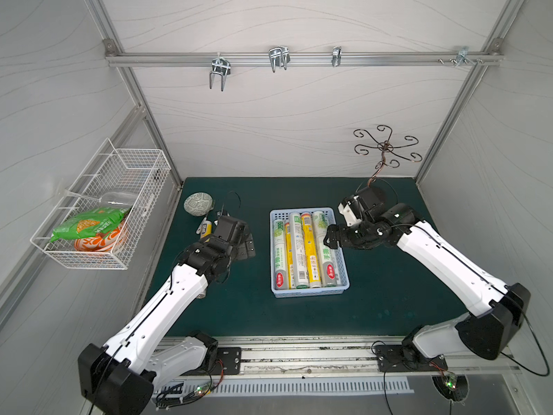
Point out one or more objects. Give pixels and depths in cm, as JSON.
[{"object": "yellow wrap roll long", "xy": [290, 263], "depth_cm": 90.7}, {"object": "metal hook", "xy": [462, 56], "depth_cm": 78.2}, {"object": "white slotted cable duct", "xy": [271, 386], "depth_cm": 71.0}, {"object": "bronze jewelry tree stand", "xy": [385, 146], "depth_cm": 90.4}, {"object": "orange snack bag", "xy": [103, 241], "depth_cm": 63.5}, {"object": "single metal hook", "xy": [336, 60], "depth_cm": 79.6}]
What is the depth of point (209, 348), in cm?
64.2
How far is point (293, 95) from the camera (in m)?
0.94
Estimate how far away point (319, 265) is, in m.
0.88
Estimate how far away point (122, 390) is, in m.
0.36
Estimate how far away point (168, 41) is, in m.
0.80
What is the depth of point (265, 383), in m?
0.72
